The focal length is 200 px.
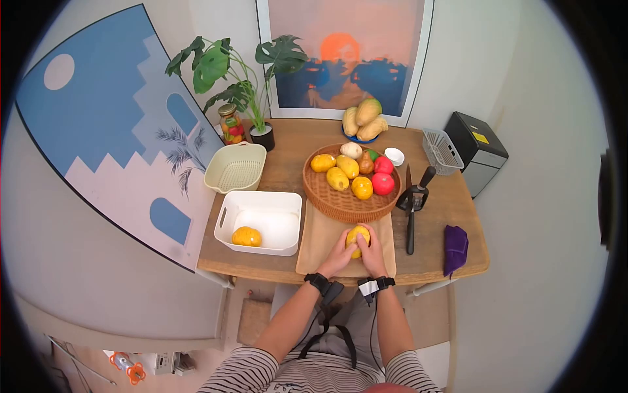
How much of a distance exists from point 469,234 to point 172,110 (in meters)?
1.16

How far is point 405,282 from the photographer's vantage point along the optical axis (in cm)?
52.6

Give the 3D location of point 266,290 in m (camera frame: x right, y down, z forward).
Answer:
(-0.269, 0.605, 1.223)

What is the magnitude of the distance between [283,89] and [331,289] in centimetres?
84.7

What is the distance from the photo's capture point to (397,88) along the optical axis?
30.25 inches

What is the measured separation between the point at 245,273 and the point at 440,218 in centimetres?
70.6

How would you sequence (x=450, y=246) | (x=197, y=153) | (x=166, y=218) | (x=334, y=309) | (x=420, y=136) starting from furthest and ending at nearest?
(x=334, y=309), (x=420, y=136), (x=197, y=153), (x=450, y=246), (x=166, y=218)

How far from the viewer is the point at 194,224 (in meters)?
0.58

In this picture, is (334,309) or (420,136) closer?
(420,136)

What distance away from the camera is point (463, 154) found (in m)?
0.79

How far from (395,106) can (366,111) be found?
225 mm

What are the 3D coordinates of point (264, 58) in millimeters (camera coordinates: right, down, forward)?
(-123, -405, 469)

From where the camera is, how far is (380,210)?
1.986 ft

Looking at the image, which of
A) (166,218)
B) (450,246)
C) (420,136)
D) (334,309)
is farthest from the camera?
(334,309)

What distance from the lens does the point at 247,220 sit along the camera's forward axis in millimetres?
619

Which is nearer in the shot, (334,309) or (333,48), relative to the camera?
(333,48)

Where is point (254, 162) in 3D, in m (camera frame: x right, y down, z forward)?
(-0.191, -0.133, 0.699)

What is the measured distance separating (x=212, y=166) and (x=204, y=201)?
5.52 inches

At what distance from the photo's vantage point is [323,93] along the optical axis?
849mm

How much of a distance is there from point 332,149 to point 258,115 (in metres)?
0.32

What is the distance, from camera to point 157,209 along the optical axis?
45.0cm

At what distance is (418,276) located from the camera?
53.3cm

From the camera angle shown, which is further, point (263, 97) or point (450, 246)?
point (263, 97)
